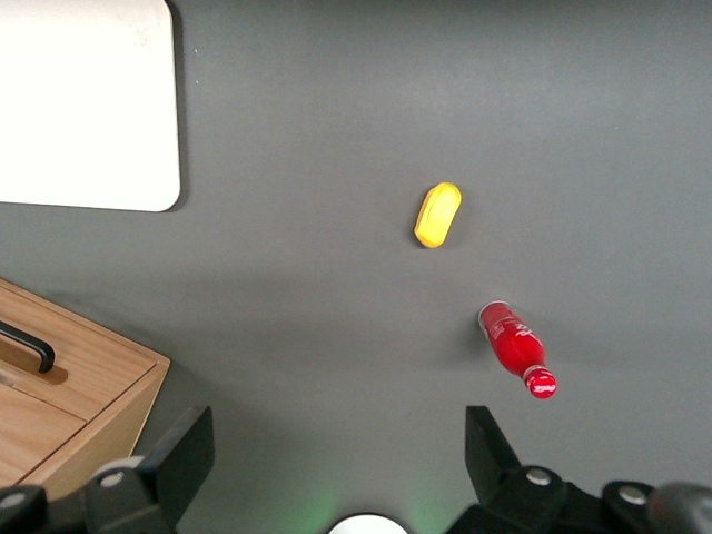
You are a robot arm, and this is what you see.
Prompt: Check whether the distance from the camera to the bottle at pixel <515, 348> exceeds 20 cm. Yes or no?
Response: yes

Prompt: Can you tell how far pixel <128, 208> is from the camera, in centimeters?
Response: about 56.8 cm

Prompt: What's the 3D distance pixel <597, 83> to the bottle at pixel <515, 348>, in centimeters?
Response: about 33.9 cm

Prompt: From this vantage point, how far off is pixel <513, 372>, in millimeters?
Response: about 471 mm

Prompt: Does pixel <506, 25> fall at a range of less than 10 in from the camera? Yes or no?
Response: no

